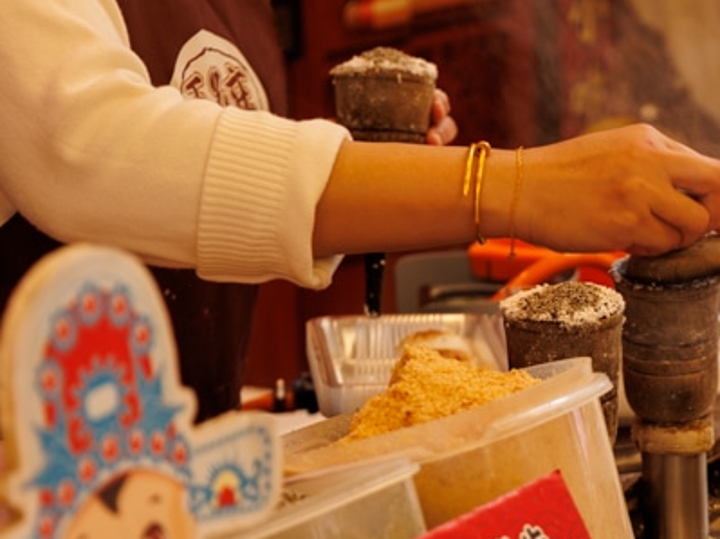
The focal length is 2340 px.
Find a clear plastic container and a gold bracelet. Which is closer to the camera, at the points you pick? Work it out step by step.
Clear plastic container: pixel (507, 464), depth ≈ 102.7 cm
Gold bracelet: pixel (515, 199), depth ≈ 117.8 cm
Depths: 102.7 < 117.8
Answer: clear plastic container
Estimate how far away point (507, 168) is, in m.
1.18
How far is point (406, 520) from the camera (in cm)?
98.0
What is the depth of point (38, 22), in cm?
113.8
